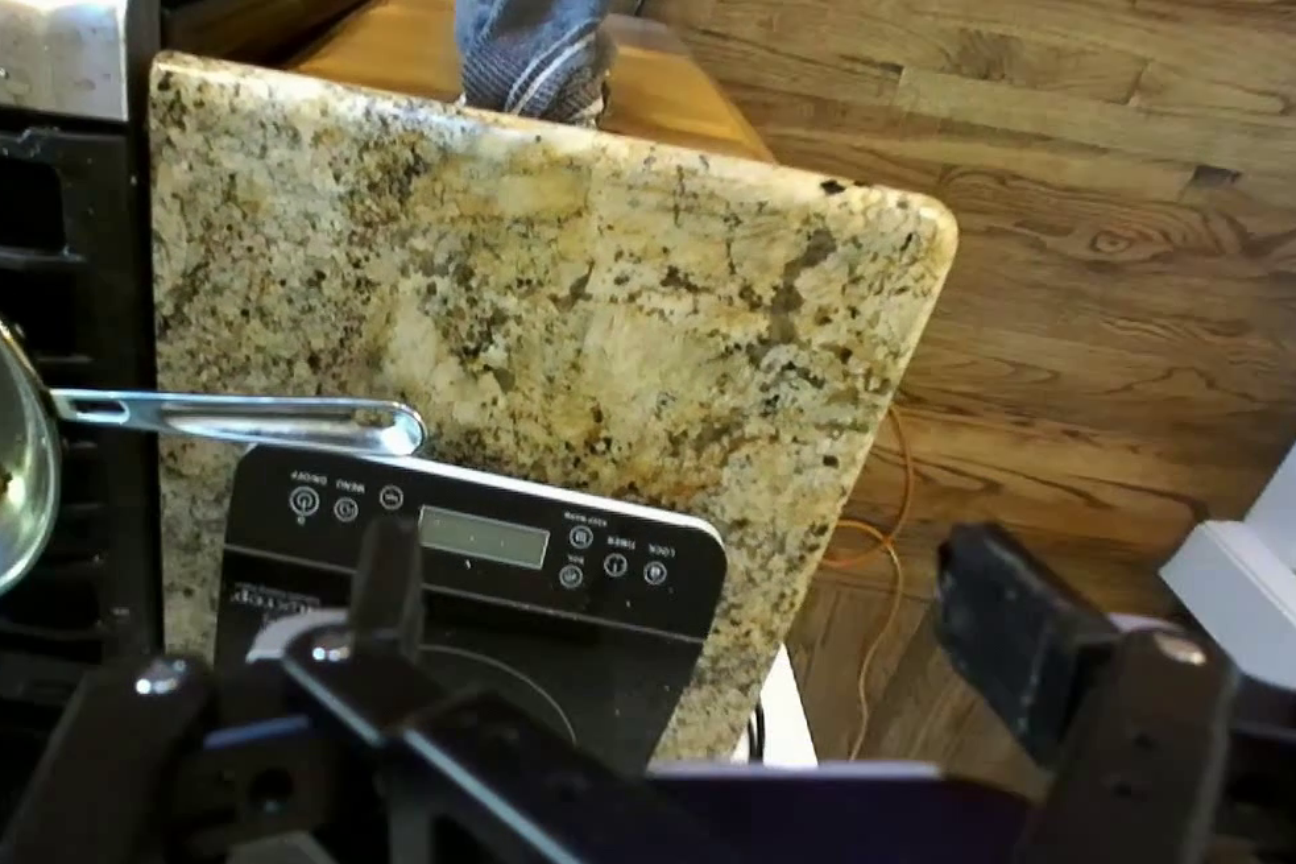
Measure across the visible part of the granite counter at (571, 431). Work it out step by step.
Actual span ~ 42.3 cm
Endpoints: (158, 352), (853, 486)
Apparent span = sqrt((853 - 158)**2 + (486 - 352)**2) = 708 px
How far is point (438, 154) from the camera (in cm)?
49.5
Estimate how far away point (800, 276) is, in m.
0.52
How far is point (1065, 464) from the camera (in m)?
1.65
